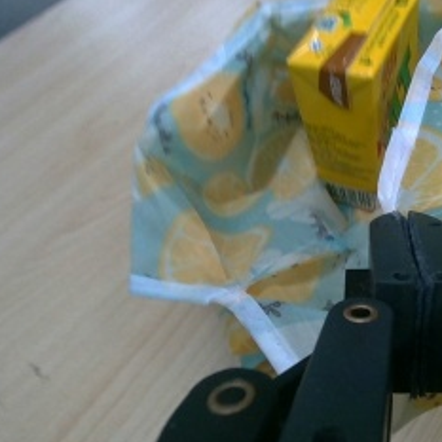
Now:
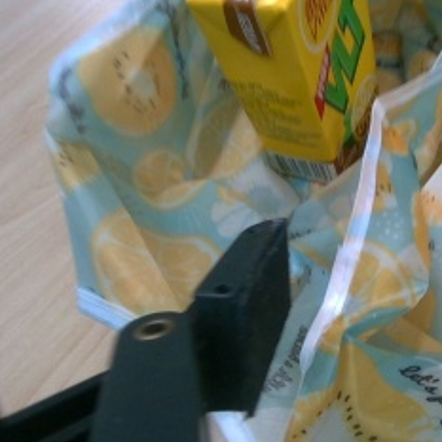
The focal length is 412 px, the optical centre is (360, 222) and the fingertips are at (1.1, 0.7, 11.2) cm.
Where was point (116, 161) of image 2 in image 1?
[190, 179]
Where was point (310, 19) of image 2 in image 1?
[383, 82]
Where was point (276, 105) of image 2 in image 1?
[341, 145]
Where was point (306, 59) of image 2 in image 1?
[376, 112]
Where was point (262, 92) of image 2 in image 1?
[332, 134]
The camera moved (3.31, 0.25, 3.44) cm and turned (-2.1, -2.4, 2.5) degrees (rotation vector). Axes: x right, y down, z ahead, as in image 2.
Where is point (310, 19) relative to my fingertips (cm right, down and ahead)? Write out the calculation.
Match in image 1: (383, 82)
Lens distortion: small
With the camera's turn undone = (383, 82) rotated by (2.1, 2.4, -2.5) degrees = (394, 63)
Disparity in x = 394 - 310 = 84 px
Pixels from centre = 394 - 360 = 34 px
Depth = (focal length × move right - pixels from centre × move ahead) / disparity = (412 × 3.31 - 34 × 3.44) / 84 = (1363.72 - 116.96) / 84 = 1246.76 / 84 = 14.8 cm
Right of the camera = (x - centre x) × depth / focal length = (310 - 360) × 14.8 / 412 = -1.8 cm
Down from the camera = (y - centre y) × depth / focal length = (19 - 222) × 14.8 / 412 = -7.3 cm
Offset = (right, down, depth) - fingertips = (-1.8, -7.3, 14.8) - (1.1, 0.7, 11.2) = (-2.9, -8.0, 3.6) cm
Between the fingers? no
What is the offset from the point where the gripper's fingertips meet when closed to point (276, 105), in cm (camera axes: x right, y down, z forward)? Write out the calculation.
Match in image 1: (341, 145)
Lens distortion: small
With the camera's turn undone = (341, 145) rotated by (2.1, 2.4, -2.5) degrees = (354, 130)
Disparity in x = 354 - 276 = 78 px
Pixels from centre = 354 - 360 = -6 px
Depth = (focal length × move right - pixels from centre × move ahead) / disparity = (412 × 3.31 - (-6) × 3.44) / 78 = (1363.72 - (-20.64)) / 78 = 1384.36 / 78 = 17.7 cm
Right of the camera = (x - centre x) × depth / focal length = (276 - 360) × 17.7 / 412 = -3.6 cm
Down from the camera = (y - centre y) × depth / focal length = (105 - 222) × 17.7 / 412 = -5.0 cm
Offset = (right, down, depth) - fingertips = (-3.6, -5.0, 17.7) - (1.1, 0.7, 11.2) = (-4.7, -5.7, 6.5) cm
Between the fingers? no
